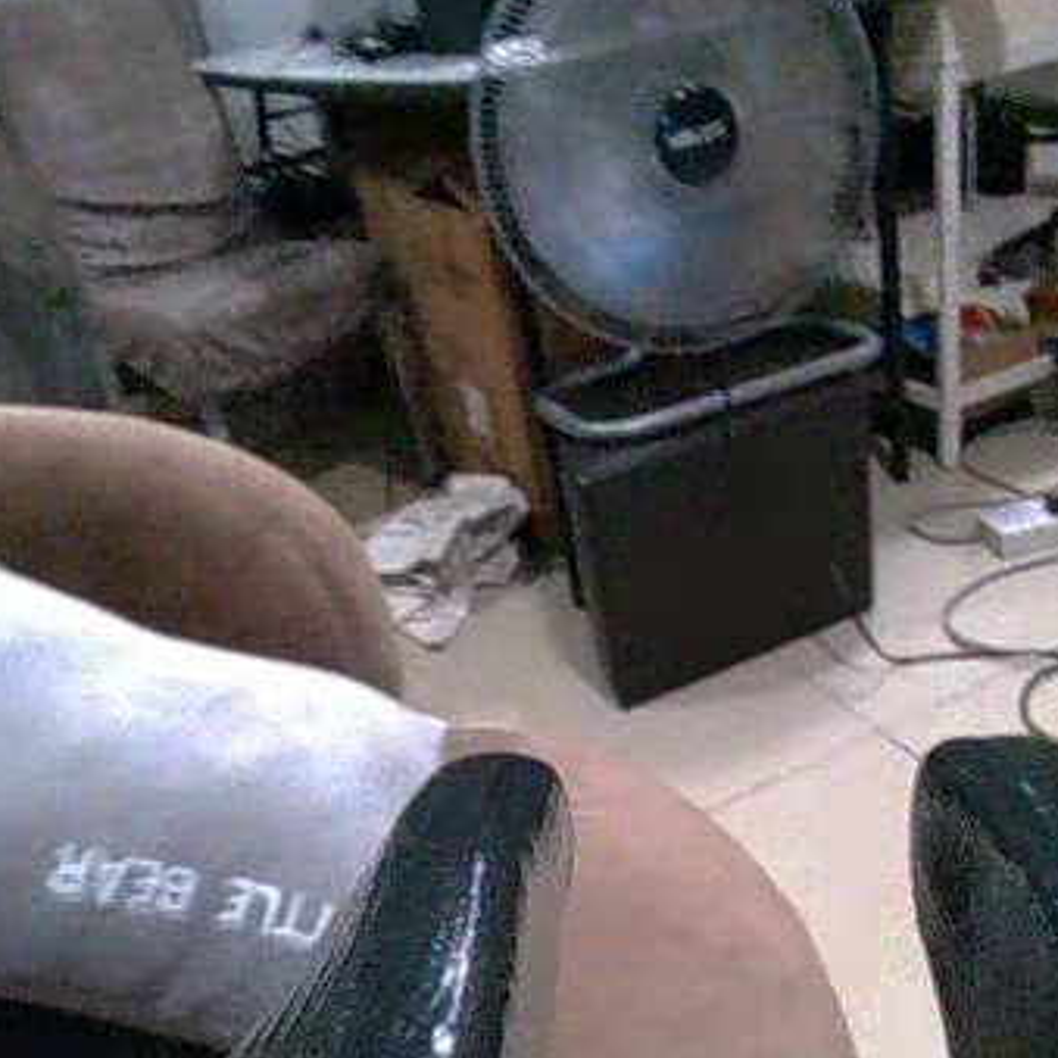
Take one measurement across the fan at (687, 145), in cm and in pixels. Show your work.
Actual size ≈ 44.4 cm
Endpoints: (472, 145), (875, 145)
Size in the image = 875 - 472 = 403 px
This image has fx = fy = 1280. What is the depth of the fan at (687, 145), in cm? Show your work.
Distance = focal length * actual size / size in the image = 1280 * 44.4 / 403 = 141.0 cm
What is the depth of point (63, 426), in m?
0.790
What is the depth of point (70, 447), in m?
0.778
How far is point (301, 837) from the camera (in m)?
0.609
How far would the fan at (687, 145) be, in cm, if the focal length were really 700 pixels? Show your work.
Distance = focal length * actual size / size in the image = 700 * 44.4 / 403 = 77.1 cm
